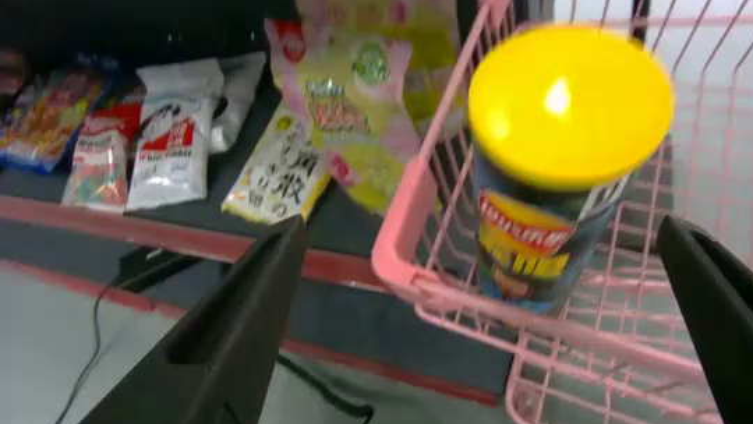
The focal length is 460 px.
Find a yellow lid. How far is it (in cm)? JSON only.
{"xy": [572, 98], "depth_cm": 15.6}
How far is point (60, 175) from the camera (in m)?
0.717
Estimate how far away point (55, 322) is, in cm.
126.8
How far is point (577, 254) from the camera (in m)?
0.208
